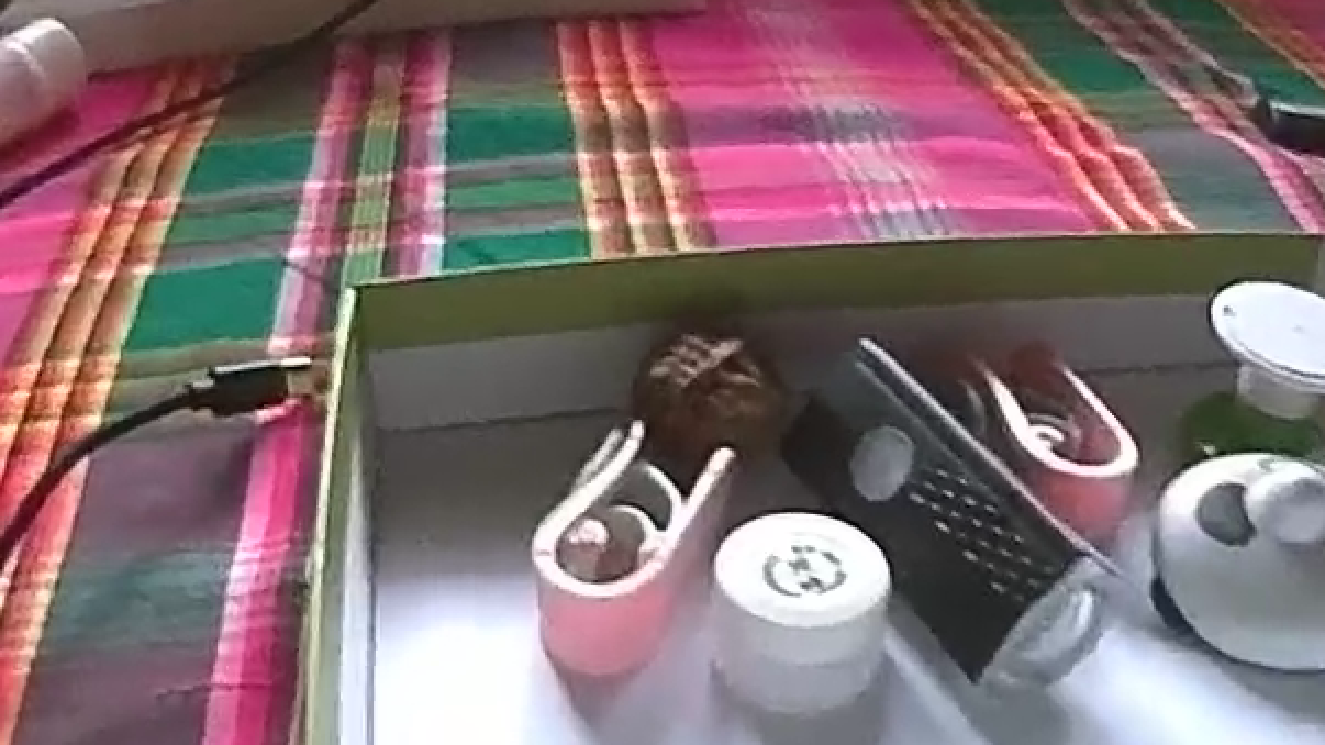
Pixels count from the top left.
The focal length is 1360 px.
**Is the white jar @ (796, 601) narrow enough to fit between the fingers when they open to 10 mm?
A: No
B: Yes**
A

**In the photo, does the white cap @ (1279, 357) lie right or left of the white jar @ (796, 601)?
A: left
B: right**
B

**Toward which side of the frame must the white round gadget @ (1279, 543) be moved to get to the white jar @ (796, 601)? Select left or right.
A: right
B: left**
B

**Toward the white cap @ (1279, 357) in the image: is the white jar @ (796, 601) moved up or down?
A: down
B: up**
B

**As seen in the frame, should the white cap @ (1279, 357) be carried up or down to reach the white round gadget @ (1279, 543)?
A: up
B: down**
B

